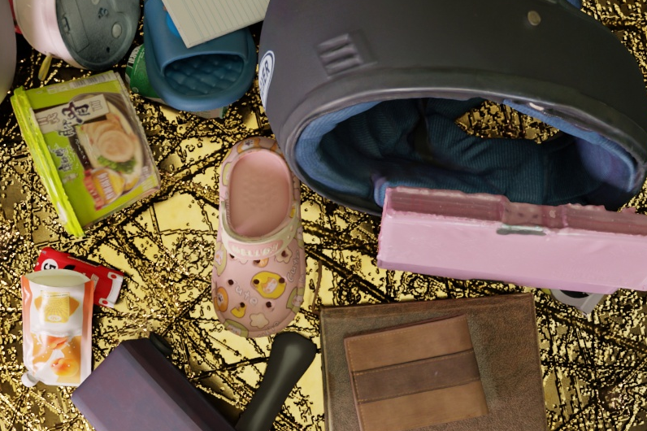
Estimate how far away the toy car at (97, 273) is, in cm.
74.0
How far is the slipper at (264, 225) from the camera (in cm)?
71.1
